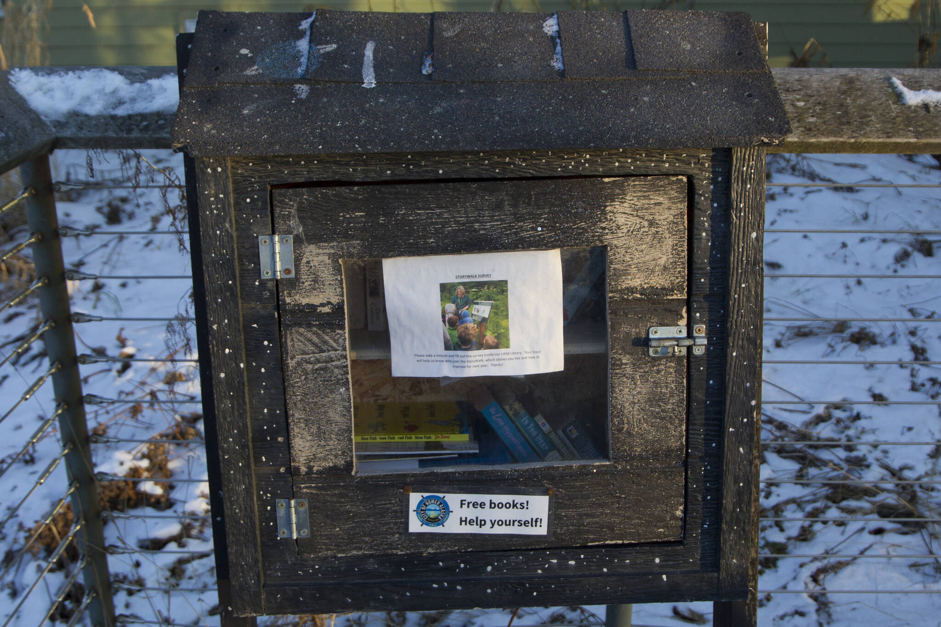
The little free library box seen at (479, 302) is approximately 68.8 cm in width.
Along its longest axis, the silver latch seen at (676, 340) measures 7.0 cm.
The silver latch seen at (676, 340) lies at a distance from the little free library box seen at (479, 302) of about 24.7 cm.
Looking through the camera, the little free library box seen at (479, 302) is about 110.6 cm away.
